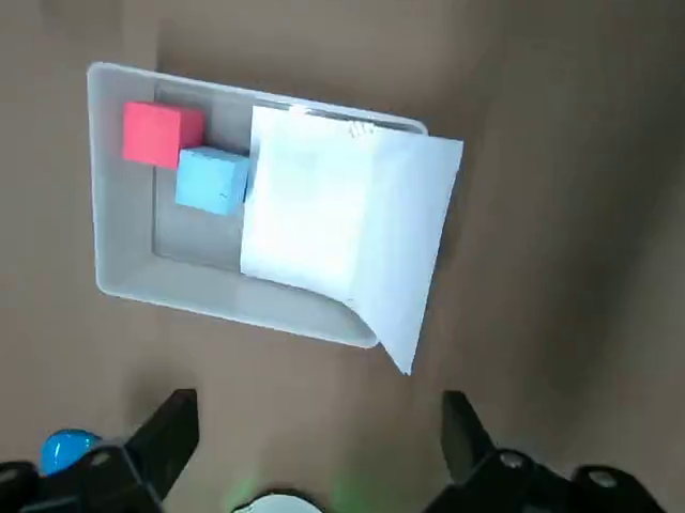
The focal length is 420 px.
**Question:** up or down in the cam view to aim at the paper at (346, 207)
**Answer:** Up.

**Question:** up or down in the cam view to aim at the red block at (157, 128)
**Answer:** Up.

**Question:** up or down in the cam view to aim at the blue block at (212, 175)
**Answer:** Up.

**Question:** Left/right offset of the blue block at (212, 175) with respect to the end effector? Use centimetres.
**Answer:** Left: 14 centimeters.

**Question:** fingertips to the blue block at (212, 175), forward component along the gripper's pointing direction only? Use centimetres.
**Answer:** 30 centimeters.

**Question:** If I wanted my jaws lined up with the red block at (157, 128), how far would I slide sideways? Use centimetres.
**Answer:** Left: 19 centimeters.

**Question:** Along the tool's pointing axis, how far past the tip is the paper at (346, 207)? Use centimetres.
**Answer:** 36 centimeters.

